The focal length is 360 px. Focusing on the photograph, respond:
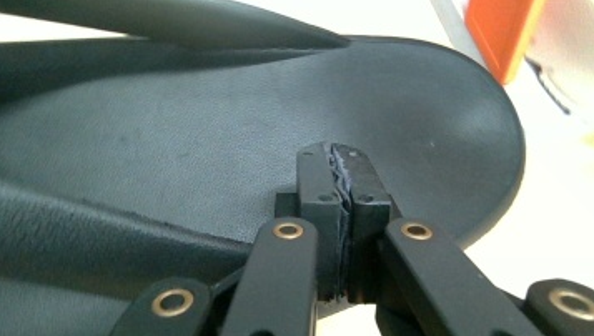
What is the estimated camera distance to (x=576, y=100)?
160 mm

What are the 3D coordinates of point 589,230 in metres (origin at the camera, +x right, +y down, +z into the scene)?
(0.133, 0.028, 0.164)

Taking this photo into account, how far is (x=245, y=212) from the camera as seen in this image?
0.402ft

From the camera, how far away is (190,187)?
12.6 cm

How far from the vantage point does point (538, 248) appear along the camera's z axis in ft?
0.51

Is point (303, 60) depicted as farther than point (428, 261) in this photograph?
Yes

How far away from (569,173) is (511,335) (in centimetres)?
16.0

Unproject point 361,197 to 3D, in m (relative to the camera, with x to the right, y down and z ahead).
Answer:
(0.015, 0.007, 0.082)

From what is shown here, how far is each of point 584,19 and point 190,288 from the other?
179 mm

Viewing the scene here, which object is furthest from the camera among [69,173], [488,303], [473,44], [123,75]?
[473,44]

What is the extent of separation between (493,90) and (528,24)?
0.03 metres

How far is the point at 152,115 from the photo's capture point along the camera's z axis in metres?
0.14

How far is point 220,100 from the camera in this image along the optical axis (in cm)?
14.6

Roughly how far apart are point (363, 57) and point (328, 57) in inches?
0.64

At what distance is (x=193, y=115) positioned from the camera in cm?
14.1

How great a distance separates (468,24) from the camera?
0.557ft

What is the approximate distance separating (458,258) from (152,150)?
0.11m

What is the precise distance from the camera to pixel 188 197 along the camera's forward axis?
0.12m

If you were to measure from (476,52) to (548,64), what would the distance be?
0.03m

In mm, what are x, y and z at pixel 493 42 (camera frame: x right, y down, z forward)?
(86, -55, 159)

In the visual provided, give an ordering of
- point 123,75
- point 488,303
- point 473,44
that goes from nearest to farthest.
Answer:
point 488,303 → point 123,75 → point 473,44

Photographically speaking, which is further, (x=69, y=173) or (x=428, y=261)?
(x=69, y=173)

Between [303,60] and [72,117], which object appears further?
[303,60]
